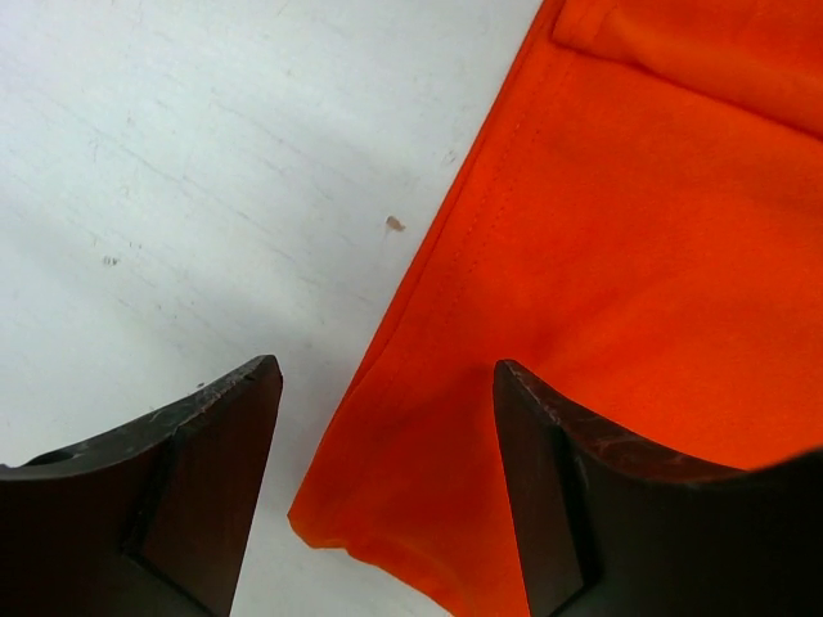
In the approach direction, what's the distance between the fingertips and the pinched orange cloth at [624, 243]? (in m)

0.035

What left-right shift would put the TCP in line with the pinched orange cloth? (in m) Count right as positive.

+0.074

